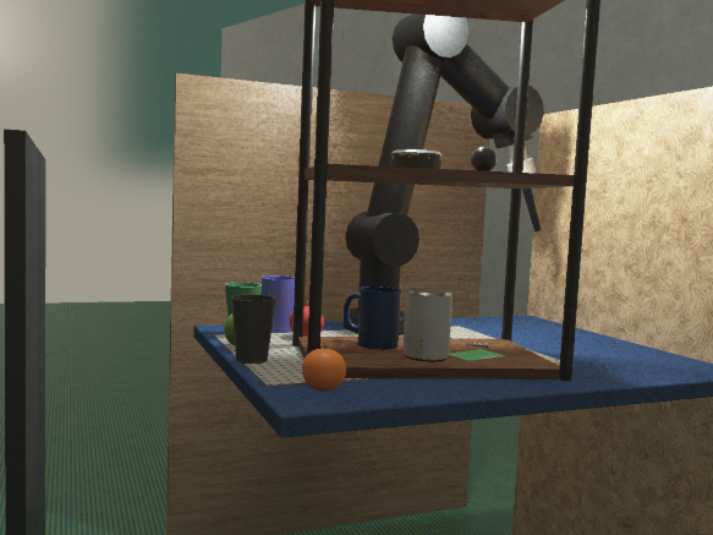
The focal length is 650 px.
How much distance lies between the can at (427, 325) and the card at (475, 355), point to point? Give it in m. 0.12
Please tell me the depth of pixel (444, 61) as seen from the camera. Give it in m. 1.36
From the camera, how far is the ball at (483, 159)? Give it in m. 1.01
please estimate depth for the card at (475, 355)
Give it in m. 1.10
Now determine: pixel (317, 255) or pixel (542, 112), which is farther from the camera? pixel (542, 112)
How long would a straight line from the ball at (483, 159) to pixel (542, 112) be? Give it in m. 0.54
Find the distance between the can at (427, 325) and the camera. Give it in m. 1.03
